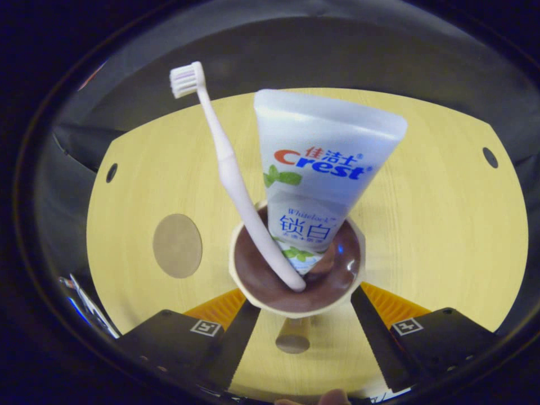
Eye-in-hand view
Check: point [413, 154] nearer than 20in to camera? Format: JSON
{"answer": true}
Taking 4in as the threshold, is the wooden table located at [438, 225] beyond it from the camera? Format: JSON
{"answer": true}
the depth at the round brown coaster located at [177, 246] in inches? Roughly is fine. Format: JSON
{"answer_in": 8}
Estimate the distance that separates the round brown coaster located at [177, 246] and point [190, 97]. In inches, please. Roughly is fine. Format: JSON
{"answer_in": 14}
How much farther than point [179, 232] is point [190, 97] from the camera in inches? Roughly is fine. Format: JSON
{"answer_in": 4}
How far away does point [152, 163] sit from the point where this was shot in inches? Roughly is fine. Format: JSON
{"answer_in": 12}
